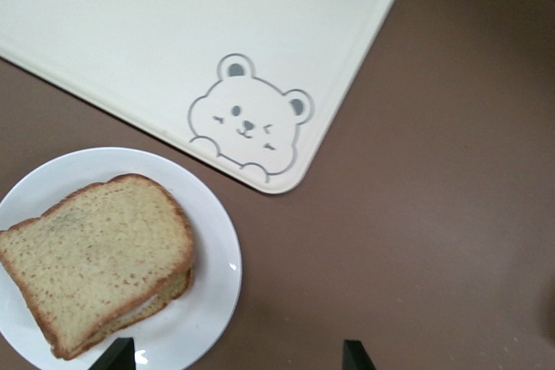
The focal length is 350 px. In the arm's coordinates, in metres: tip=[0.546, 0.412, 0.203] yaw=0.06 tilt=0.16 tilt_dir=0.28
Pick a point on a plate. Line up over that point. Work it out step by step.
Plate: pixel (209, 301)
Where the gripper would land: (223, 265)
Gap right in the image ≈ -0.015 m
Gap up in the image ≈ -0.036 m
Image right, in the arm's axes = (cos(yaw), sin(yaw)) = (cos(0.06), sin(0.06)) = (0.998, 0.060)
Image up, in the arm's axes = (-sin(yaw), cos(yaw)) = (-0.060, 0.998)
Move = gap right × image right + gap up × image up = -0.015 × (0.998, 0.060) + (-0.036) × (-0.060, 0.998) = (-0.013, -0.037) m
Goal = tip + move = (0.546, 0.412) + (-0.013, -0.037) = (0.533, 0.375) m
Length of the move = √((-0.013)² + (-0.037)²) = 0.039 m
Lined up before the move (within 0.02 m)? 0.039 ≥ 0.02, so no
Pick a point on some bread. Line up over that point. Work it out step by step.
Bread: pixel (96, 260)
Where the gripper would land: (223, 265)
Gap right in the image ≈ -0.109 m
Gap up in the image ≈ 0.018 m
Image right, in the arm's axes = (cos(yaw), sin(yaw)) = (cos(0.06), sin(0.06)) = (0.998, 0.060)
Image up, in the arm's axes = (-sin(yaw), cos(yaw)) = (-0.060, 0.998)
Move = gap right × image right + gap up × image up = -0.109 × (0.998, 0.060) + 0.018 × (-0.060, 0.998) = (-0.110, 0.011) m
Goal = tip + move = (0.546, 0.412) + (-0.110, 0.011) = (0.436, 0.423) m
Length of the move = √((-0.110)² + 0.011²) = 0.111 m
Lined up before the move (within 0.02 m)? 0.111 ≥ 0.02, so no
